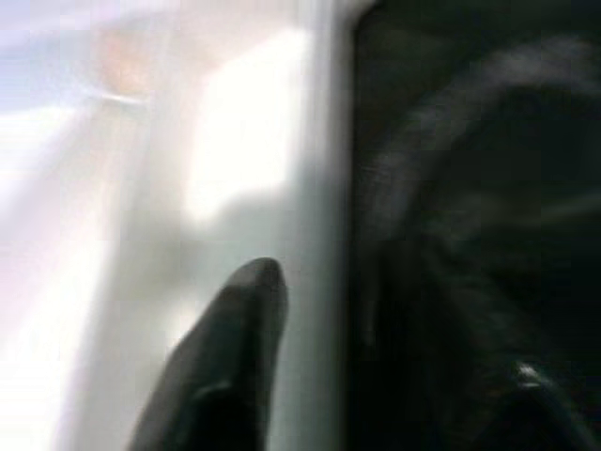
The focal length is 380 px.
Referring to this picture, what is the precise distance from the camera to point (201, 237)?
0.531 ft

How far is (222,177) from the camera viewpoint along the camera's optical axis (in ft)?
0.553

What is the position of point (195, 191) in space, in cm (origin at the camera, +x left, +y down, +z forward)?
(4.9, -1.6, 17.0)

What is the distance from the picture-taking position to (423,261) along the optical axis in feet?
0.268

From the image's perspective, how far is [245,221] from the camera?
156mm

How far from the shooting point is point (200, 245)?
0.161 m

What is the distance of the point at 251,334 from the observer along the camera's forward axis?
0.222 feet

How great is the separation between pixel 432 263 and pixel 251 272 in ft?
0.129

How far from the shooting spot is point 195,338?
67 mm

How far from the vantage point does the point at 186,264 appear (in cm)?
15.8

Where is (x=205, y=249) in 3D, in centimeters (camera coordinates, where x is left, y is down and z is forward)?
(4.2, 1.0, 15.9)

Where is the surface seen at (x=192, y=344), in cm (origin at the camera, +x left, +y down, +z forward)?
(2.0, 2.0, 6.6)

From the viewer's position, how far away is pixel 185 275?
0.513ft
